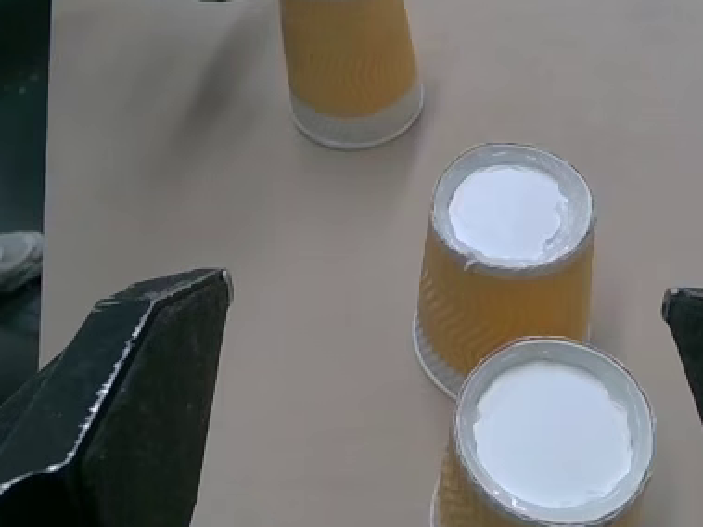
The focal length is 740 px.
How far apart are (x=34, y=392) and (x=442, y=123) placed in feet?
1.03

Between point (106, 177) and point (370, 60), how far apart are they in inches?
5.59

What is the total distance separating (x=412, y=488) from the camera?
0.849 feet

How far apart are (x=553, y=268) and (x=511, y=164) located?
4.3 cm

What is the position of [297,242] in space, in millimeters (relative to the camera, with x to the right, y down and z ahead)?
(-24, -10, 329)

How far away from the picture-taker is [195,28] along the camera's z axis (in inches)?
16.66

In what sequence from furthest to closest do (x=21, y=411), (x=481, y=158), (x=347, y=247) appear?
1. (x=347, y=247)
2. (x=481, y=158)
3. (x=21, y=411)

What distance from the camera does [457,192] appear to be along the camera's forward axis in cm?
23.5

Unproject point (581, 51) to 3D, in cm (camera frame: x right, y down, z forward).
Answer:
(12.3, -11.4, 38.4)

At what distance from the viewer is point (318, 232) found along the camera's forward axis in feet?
1.08

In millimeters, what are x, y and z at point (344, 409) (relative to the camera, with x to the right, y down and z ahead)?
(-3, 55, 279)

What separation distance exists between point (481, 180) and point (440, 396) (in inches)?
3.46

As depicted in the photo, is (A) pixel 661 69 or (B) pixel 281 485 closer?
(B) pixel 281 485

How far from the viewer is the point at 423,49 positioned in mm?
395

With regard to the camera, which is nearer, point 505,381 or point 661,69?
point 505,381

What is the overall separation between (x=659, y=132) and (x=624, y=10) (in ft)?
0.32

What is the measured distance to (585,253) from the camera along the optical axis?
22.0cm

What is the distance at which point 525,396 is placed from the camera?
18.9 cm

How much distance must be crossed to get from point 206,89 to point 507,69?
0.522 ft

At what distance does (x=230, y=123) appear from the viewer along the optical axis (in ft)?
1.24

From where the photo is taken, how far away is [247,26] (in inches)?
16.53

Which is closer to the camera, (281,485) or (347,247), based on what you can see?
(281,485)

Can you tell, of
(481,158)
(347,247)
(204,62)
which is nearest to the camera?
(481,158)
